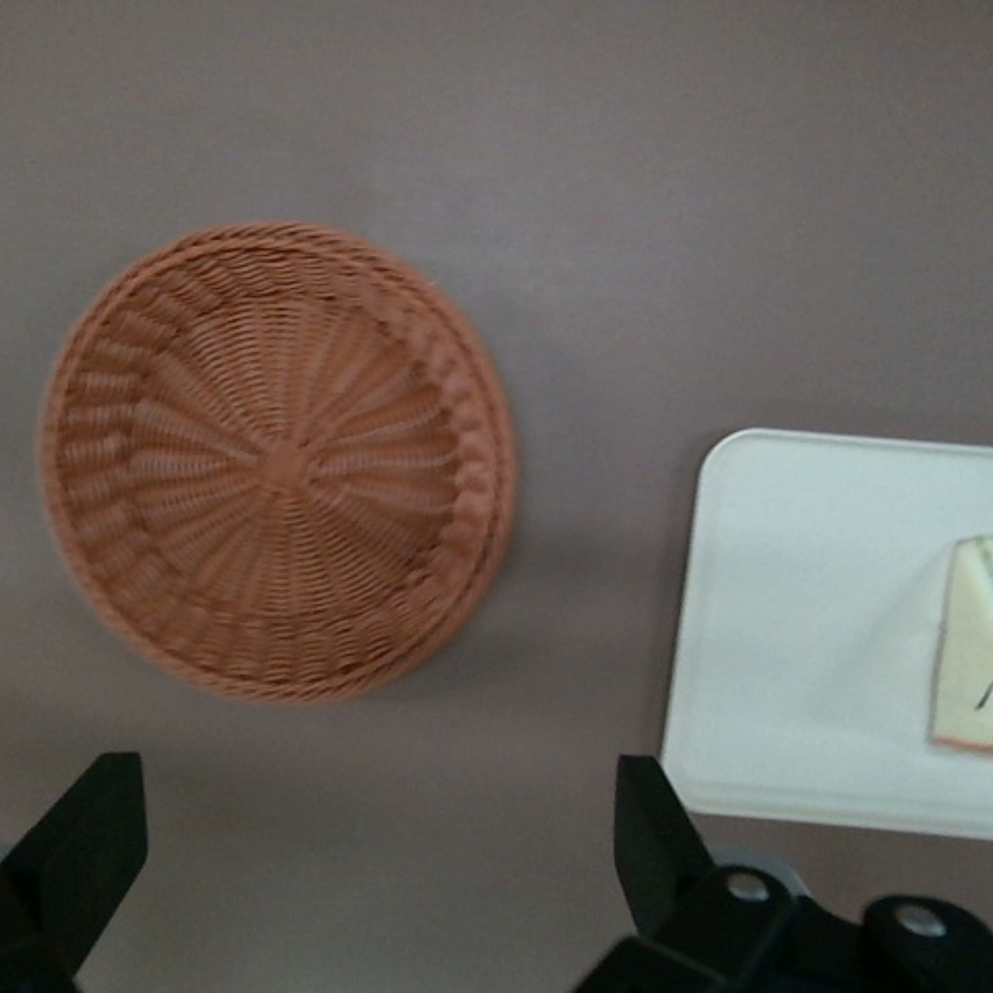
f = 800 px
Q1. Give the sideways, vertical and forward/back distances from the fingertips to the basket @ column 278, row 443. Give it in centimetres.
A1. left by 9.4 cm, up by 3.3 cm and forward by 36.6 cm

